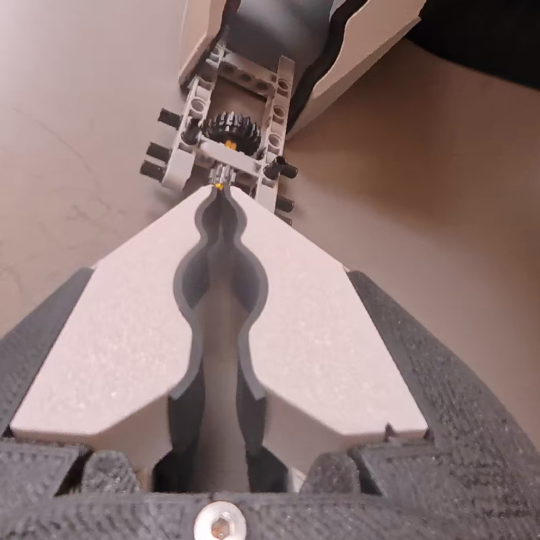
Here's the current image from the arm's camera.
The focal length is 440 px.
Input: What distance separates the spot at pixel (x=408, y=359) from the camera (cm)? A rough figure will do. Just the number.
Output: 8
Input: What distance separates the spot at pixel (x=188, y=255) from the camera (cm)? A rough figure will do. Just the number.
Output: 10
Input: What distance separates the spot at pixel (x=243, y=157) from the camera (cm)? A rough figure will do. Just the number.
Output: 16
